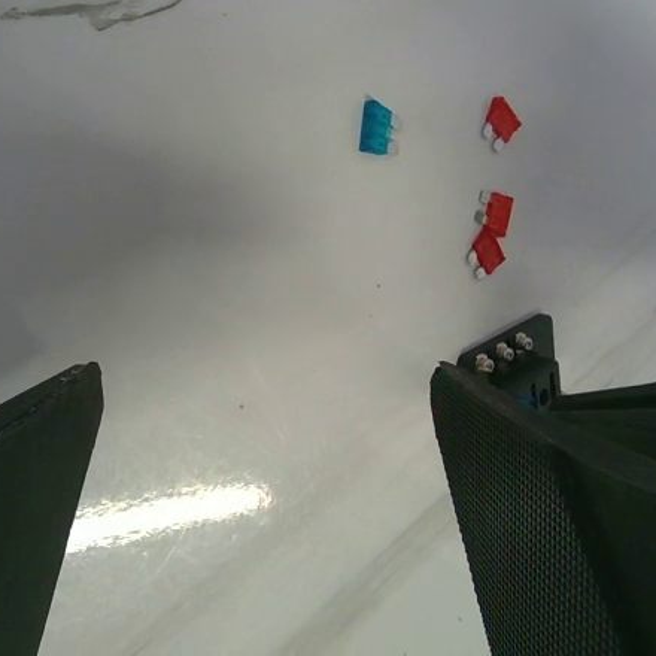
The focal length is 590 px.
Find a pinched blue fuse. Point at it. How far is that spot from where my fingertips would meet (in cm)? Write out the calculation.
Where the fingertips would meet: at (240, 371), depth ≈ 15.0 cm
Pinched blue fuse: at (379, 120), depth ≈ 21.9 cm
Forward = object depth - fingertip depth = 21.9 - 15.0 = 6.9 cm
Right of the fingertips ≈ 4.9 cm
Down from the fingertips ≈ -8.6 cm
Straight-line distance = √(forward² + right² + down²) = √(6.9² + 4.9² + (-8.6)²) = 12.1 cm
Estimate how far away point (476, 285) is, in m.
0.26
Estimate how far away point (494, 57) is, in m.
0.26
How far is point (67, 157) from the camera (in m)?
0.16
